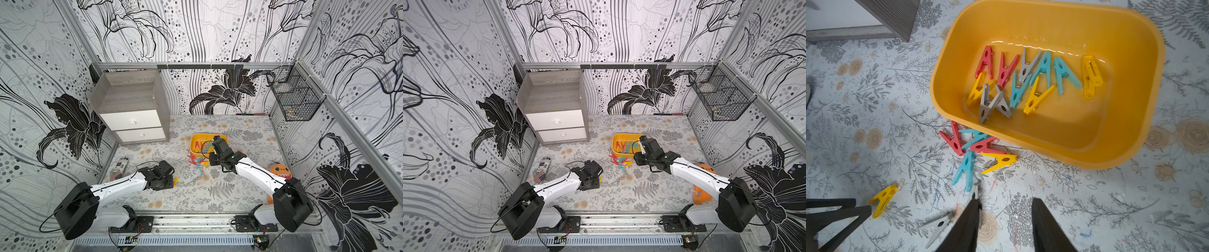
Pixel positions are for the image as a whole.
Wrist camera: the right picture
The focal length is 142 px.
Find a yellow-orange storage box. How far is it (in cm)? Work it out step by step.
Location: (1133, 28)
Opposite edges: (948, 32), (1155, 107)
Apparent size = √((1155 - 948)² + (107 - 32)²) = 220 px
Actual size ≈ 25.0 cm
Depth = focal length · actual size / apparent size = 142 · 25.0 / 220 = 16.1 cm
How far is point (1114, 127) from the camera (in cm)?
17.0
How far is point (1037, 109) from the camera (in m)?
0.215
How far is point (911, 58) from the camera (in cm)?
29.5
